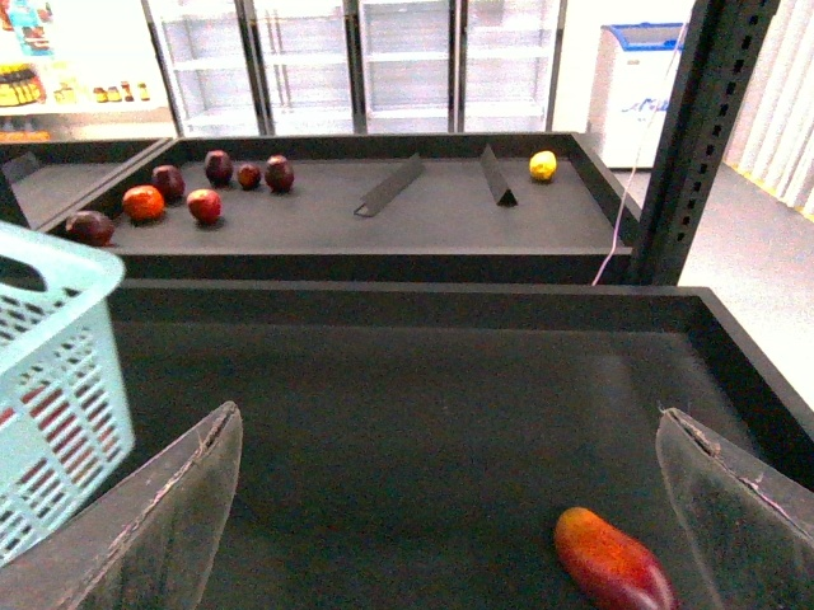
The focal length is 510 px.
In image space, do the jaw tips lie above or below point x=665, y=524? Above.
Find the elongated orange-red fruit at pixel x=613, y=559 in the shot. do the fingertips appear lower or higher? Higher.
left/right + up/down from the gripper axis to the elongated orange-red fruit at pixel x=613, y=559 17.1 cm right / 33.7 cm down.
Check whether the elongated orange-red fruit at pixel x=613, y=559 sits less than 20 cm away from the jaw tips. No.
